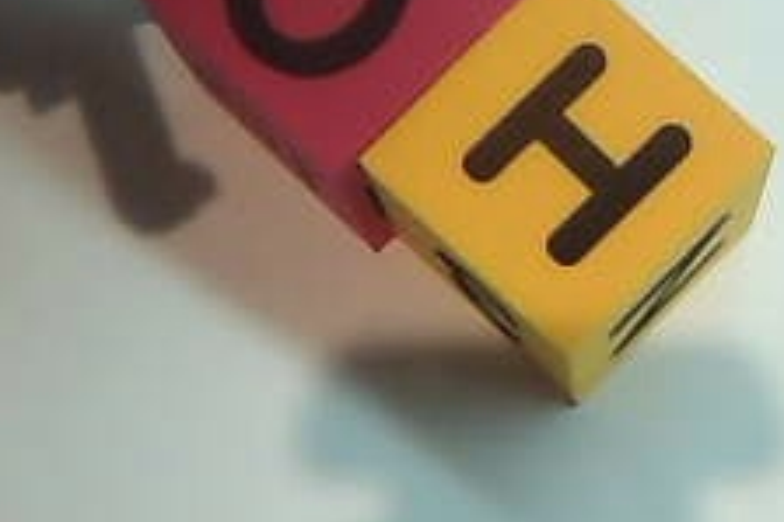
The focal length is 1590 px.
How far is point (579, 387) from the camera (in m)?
0.294
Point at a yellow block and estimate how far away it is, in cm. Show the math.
Pixel: (568, 173)
Edge pixels: (464, 285), (681, 62)
Size in the image = sqrt((681 - 464)**2 + (285 - 62)**2) = 311 px
Actual size ~ 5.1 cm
Distance from the camera = focal length * actual size / size in the image = 1590 * 5.1 / 311 = 26.1 cm
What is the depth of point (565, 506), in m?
0.305
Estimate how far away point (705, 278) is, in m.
0.312
